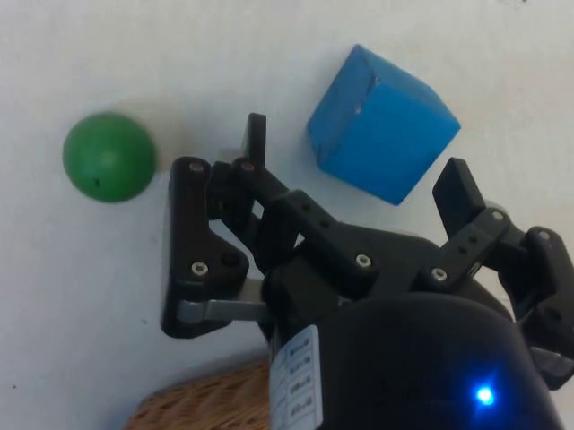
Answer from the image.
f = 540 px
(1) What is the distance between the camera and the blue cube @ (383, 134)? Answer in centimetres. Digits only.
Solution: 24.0
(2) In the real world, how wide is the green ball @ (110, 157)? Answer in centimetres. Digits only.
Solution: 4.2
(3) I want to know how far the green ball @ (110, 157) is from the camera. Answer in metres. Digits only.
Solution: 0.252
